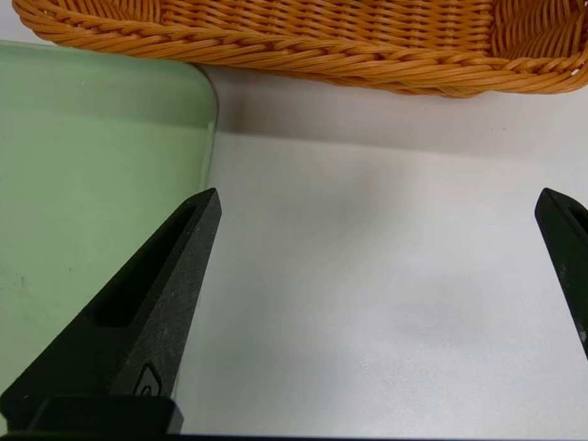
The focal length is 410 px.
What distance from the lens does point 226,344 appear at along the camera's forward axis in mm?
264

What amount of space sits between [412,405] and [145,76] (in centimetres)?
27.9

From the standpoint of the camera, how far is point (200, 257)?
10.7cm

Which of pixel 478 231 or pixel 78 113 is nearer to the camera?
pixel 478 231

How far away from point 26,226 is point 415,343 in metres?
0.261

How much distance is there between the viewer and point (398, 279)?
10.26 inches

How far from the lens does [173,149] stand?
11.20 inches

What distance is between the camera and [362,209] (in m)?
0.270

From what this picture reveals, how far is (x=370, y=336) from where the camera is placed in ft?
0.841

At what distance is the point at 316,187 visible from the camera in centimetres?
27.5

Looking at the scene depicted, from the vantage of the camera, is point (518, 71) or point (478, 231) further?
point (478, 231)

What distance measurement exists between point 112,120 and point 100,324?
0.246m

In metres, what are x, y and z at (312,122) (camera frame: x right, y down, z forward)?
(0.013, -0.067, 0.282)

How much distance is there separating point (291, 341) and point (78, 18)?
0.207 metres

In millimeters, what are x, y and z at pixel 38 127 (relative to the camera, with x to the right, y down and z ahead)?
(-170, -63, 295)

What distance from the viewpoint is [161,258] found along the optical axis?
9.4 centimetres

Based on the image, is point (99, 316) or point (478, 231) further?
point (478, 231)
